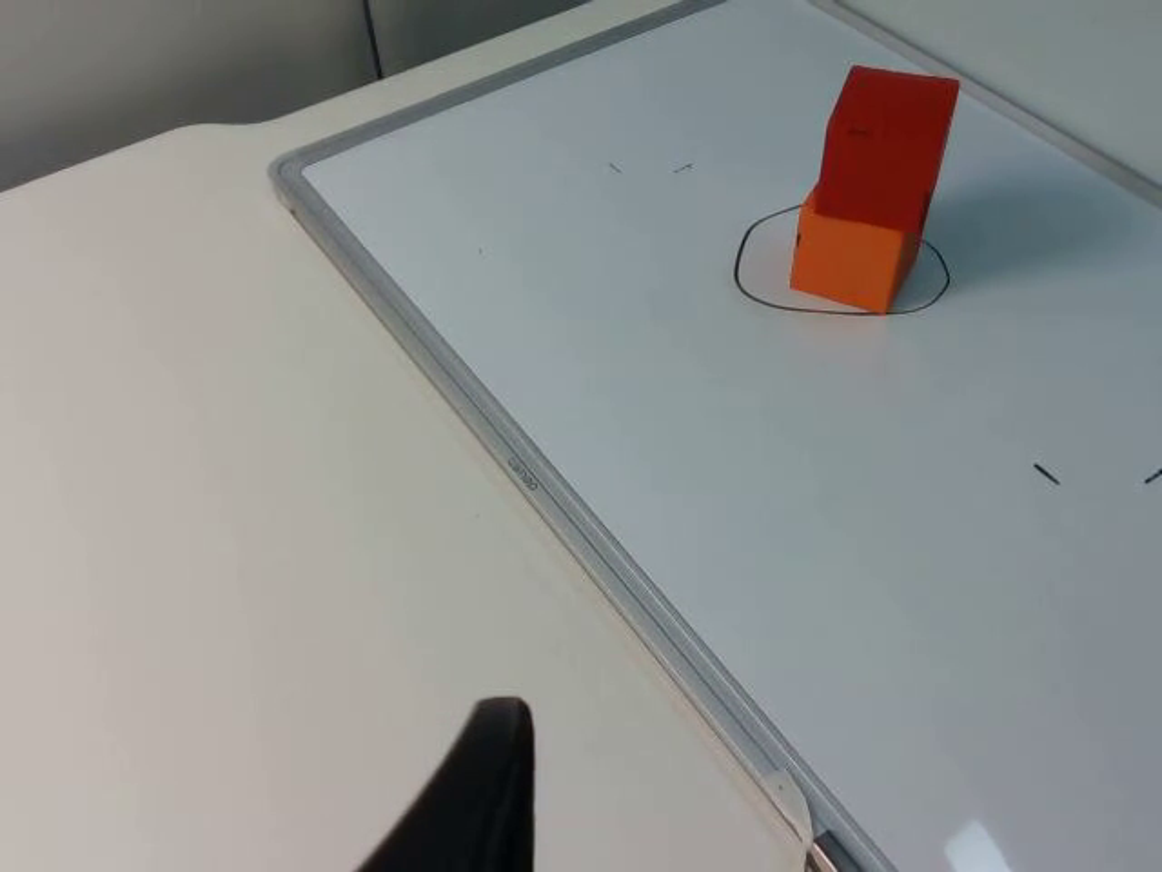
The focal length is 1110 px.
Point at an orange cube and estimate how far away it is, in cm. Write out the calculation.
Position in the image: (848, 262)
Endpoints: (797, 237), (902, 282)
Size in the image = √((902 - 797)² + (282 - 237)²) = 114 px
True size ≈ 5.5 cm
Distance from the camera = focal length × true size / size in the image = 1110 × 5.5 / 114 = 53.6 cm
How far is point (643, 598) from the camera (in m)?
0.46
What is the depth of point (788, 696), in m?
0.42
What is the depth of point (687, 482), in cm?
49.2
